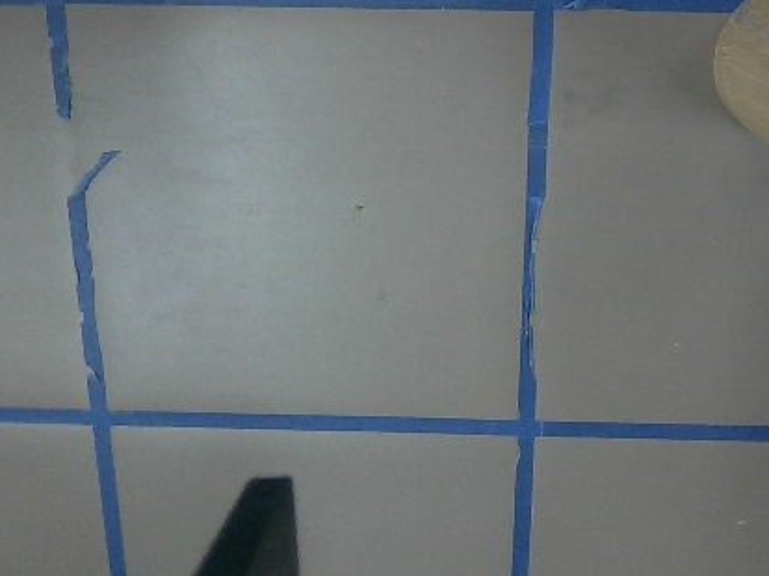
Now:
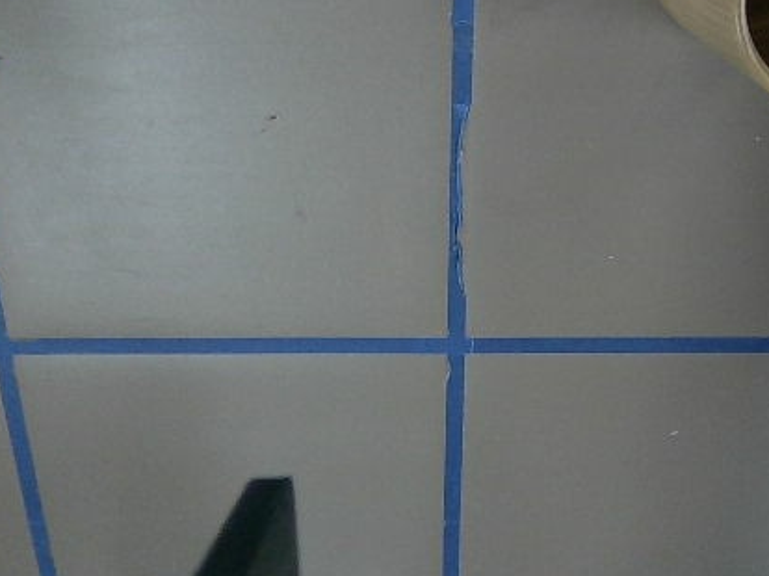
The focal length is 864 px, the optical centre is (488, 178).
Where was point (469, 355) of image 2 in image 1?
[538, 439]
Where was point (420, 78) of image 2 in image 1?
[498, 173]
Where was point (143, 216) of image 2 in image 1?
[238, 297]
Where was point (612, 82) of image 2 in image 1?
[677, 178]
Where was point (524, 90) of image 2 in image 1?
[595, 184]
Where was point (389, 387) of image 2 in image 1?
[460, 467]
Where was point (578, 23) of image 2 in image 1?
[646, 123]
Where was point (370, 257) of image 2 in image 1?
[446, 340]
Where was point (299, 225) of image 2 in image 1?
[381, 309]
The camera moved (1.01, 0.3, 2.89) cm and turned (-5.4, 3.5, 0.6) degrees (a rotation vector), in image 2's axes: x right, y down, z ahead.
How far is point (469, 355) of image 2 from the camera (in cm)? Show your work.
Match in image 1: (538, 439)
Lens distortion: small
Corrected for the turn = (538, 439) rotated by (5.4, -3.5, -0.6) degrees = (487, 352)
Shift in x = 487 - 469 = 18 px
Pixels from centre = 487 - 488 = -1 px
Depth = (focal length * move right - pixels from centre * move ahead) / shift = (864 * 1.01 - (-1) * 2.89) / 18 = (872.64 - (-2.89)) / 18 = 875.53 / 18 = 48.6 cm
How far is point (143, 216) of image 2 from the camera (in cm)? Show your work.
Match in image 1: (238, 297)
Lens distortion: small
Corrected for the turn = (238, 297) rotated by (5.4, -3.5, -0.6) degrees = (183, 219)
Shift in x = 183 - 143 = 40 px
Pixels from centre = 183 - 488 = -305 px
Depth = (focal length * move right - pixels from centre * move ahead) / shift = (864 * 1.01 - (-305) * 2.89) / 40 = (872.64 - (-881.45)) / 40 = 1754.09 / 40 = 43.9 cm
